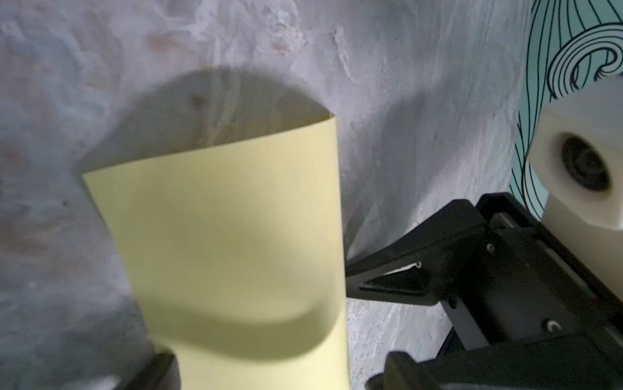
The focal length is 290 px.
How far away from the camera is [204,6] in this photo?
8.7 cm

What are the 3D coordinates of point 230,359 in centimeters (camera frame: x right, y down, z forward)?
(-2.9, 5.5, 10.2)

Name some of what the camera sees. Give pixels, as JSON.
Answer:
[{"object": "paper", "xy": [242, 228]}]

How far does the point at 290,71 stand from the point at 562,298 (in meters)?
0.148

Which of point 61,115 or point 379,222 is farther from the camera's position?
point 379,222

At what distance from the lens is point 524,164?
58.5cm

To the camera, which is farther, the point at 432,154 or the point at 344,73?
the point at 432,154

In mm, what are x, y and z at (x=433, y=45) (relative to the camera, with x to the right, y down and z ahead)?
(85, -99, 220)

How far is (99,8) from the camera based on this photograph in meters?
0.067

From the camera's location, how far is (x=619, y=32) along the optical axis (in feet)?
1.514

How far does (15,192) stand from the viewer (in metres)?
0.059

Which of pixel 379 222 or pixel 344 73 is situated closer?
pixel 344 73

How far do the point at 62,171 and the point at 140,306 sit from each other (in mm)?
43

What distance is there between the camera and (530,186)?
1.955 feet

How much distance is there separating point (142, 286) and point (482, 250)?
0.175m

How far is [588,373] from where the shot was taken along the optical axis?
0.389 feet

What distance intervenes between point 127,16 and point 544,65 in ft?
2.059

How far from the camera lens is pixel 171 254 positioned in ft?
0.279
